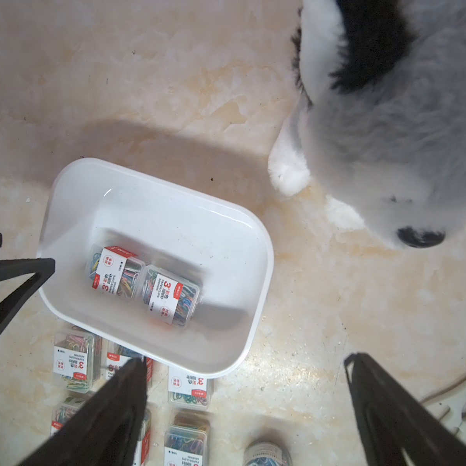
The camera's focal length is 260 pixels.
To point right at the plush dog, I need to shift 63 millimeters to the right and 87 millimeters up.
Along the tool axis, the plush dog sits beyond the tool tip by 30 millimeters.
